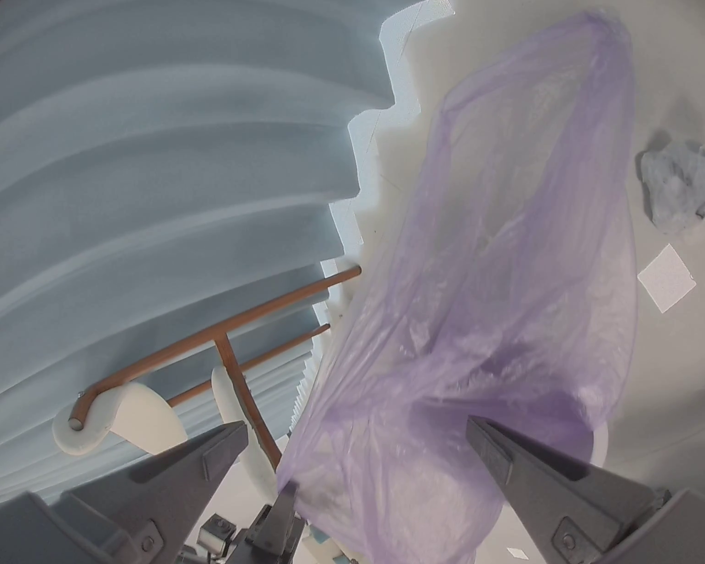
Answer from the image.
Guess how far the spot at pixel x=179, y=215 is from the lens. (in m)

0.302 metres

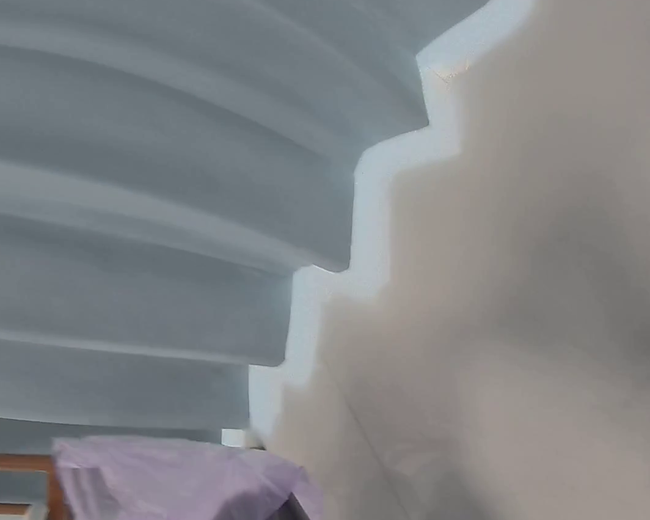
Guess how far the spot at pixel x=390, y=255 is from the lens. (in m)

0.446 metres

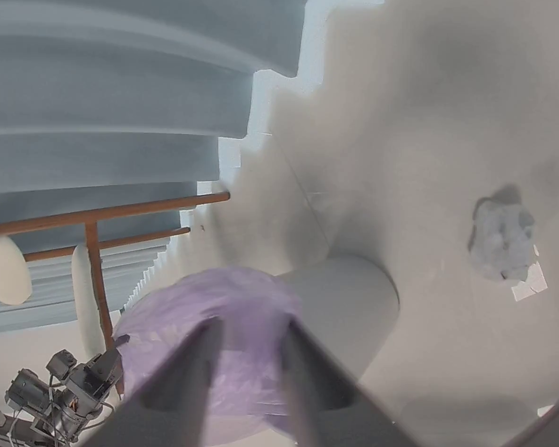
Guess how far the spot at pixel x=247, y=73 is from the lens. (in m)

0.491 metres

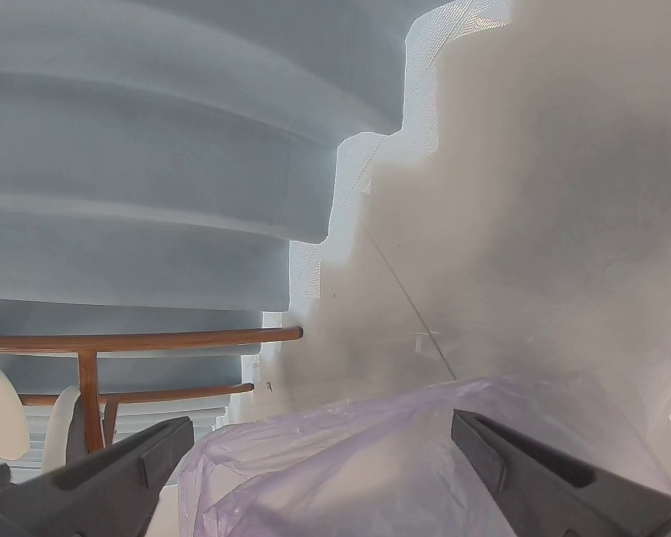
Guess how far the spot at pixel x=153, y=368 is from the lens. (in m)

0.629 metres

